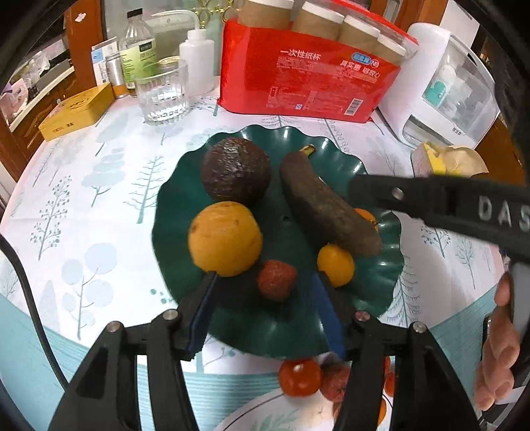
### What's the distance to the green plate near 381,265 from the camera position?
0.17 m or so.

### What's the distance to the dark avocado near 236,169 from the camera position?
0.15 m or so.

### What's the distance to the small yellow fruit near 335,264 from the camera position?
0.15 m or so.

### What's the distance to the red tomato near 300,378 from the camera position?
0.11 m or so.

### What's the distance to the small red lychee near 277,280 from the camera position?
0.14 m or so.

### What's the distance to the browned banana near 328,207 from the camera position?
0.15 m or so.

